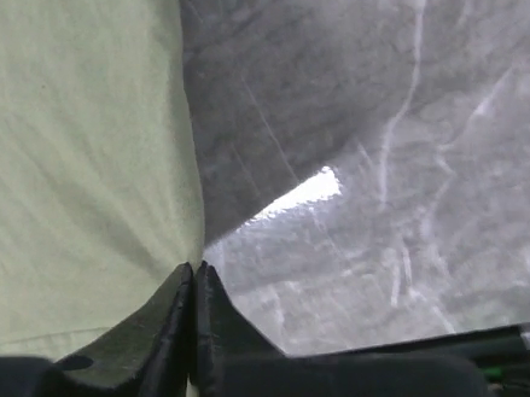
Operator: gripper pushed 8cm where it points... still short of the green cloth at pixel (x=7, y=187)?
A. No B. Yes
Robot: B. Yes
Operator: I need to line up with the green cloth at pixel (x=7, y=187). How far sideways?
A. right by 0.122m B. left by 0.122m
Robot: B. left by 0.122m
